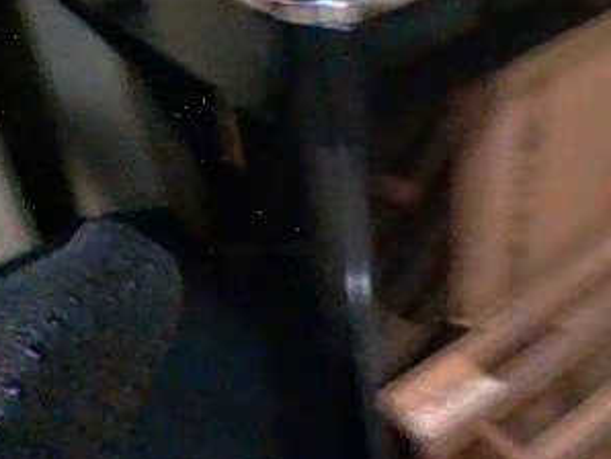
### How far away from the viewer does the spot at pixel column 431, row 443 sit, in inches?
16.3 in

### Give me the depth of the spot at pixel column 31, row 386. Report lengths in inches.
2.8 in

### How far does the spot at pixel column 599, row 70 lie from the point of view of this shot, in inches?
17.8 in

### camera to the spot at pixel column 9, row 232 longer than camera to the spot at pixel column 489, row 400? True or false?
true

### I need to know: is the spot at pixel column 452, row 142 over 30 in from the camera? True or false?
false

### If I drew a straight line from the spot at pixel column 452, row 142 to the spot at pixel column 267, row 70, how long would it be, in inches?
4.0 in

